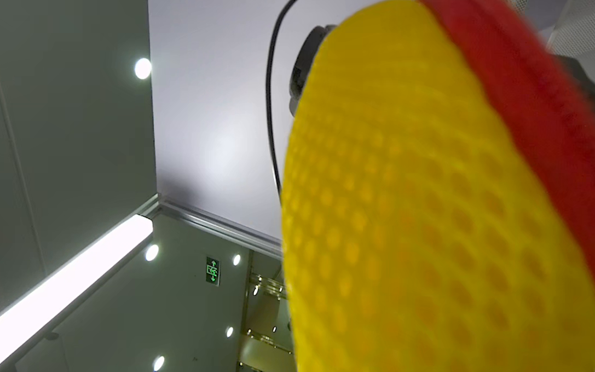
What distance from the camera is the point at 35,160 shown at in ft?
7.002

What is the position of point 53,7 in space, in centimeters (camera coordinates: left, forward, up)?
(106.4, 188.1, 75.8)

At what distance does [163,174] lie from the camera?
3.214 ft

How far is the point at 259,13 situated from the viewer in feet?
2.227

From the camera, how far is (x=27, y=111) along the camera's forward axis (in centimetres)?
199.5

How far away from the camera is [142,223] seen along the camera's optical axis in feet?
3.040

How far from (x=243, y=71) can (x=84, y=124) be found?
184.6 cm

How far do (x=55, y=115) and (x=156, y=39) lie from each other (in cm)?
159.9

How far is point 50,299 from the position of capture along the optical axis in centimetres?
75.2

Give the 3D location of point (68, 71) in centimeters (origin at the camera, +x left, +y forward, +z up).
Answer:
(109.8, 207.6, 53.9)

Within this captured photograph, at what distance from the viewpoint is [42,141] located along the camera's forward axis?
83.72 inches

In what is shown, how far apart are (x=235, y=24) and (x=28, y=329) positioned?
0.580 m

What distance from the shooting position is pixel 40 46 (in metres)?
1.911

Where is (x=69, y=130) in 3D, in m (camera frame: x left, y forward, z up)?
(1.159, 2.224, 0.286)

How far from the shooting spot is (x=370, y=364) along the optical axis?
0.199ft
